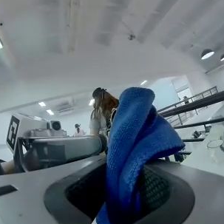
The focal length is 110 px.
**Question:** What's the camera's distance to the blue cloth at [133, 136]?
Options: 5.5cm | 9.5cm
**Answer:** 9.5cm

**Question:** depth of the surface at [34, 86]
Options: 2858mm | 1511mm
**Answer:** 2858mm

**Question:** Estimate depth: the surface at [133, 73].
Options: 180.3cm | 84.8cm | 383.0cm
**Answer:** 383.0cm

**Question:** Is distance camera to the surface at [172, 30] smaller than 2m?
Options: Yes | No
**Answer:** No

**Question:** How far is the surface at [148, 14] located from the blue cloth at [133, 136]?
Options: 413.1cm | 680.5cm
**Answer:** 413.1cm

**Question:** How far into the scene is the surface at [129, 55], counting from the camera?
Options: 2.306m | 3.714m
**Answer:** 3.714m

